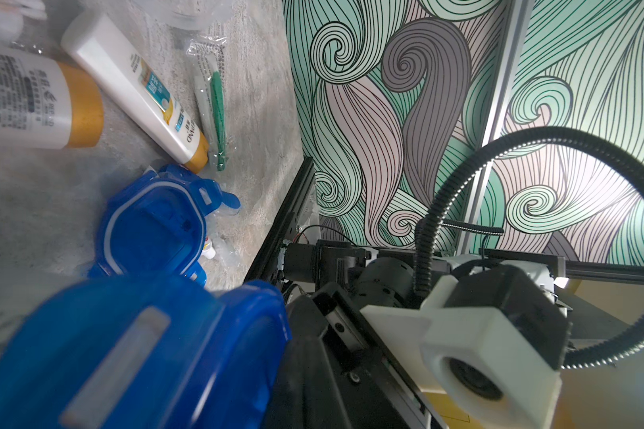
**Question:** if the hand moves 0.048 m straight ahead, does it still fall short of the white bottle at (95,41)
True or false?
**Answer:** True.

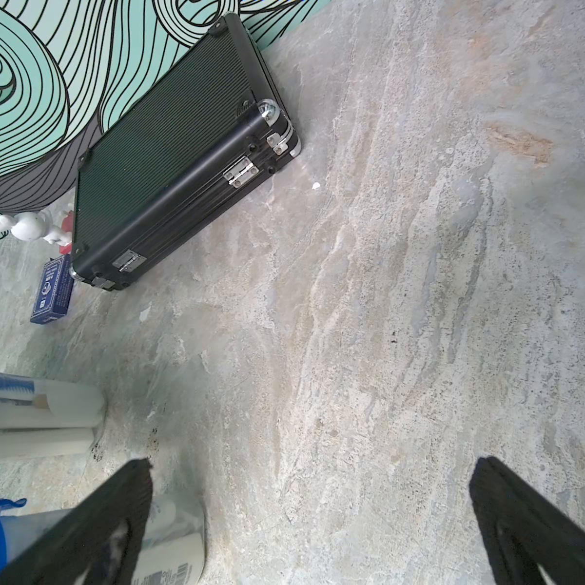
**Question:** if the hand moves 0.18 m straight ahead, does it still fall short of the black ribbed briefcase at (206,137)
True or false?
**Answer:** True.

